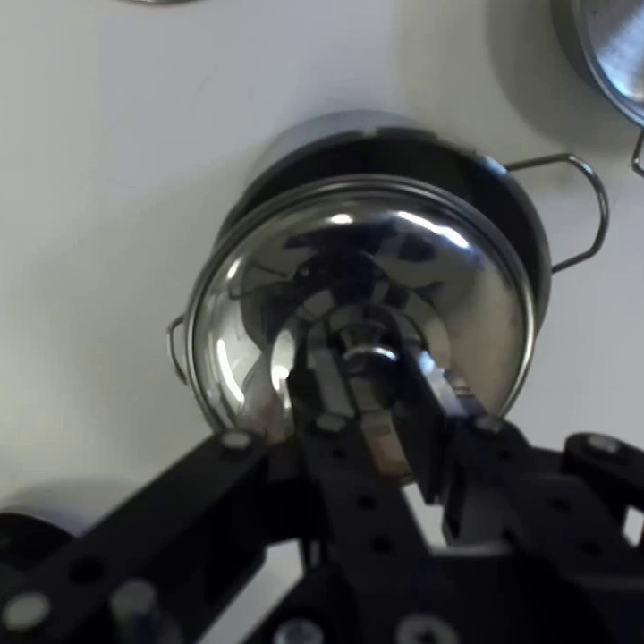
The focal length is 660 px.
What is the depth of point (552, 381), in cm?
27.5
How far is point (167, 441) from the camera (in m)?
0.299
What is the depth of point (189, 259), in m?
0.262
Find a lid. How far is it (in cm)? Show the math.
Pixel: (364, 242)
Endpoints: (189, 320), (529, 283)
Span in the image = √((529 − 189)² + (320 − 283)²) = 342 px
Physical span ≈ 9.2 cm
Depth = focal length × physical span ÷ span in the image = 660 × 9.2 ÷ 342 = 17.8 cm
